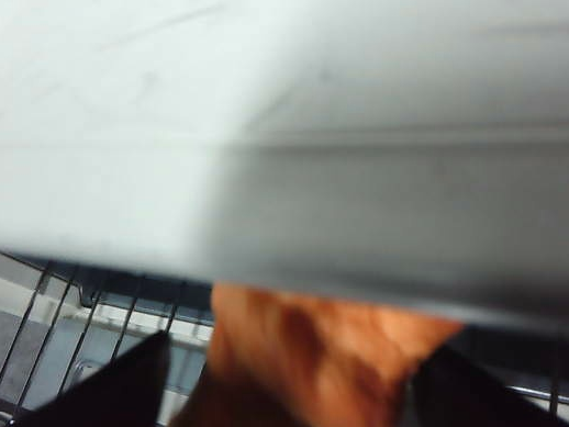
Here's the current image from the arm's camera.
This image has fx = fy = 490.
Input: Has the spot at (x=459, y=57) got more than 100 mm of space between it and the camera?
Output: No.
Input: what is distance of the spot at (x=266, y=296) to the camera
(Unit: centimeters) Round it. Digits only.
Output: 10
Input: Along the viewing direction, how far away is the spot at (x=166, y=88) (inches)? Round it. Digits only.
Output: 3
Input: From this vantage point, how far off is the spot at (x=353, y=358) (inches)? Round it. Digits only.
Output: 4
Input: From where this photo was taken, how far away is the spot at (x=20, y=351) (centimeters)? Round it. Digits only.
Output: 35
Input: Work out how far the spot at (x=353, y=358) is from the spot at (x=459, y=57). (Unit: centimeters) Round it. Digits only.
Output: 6
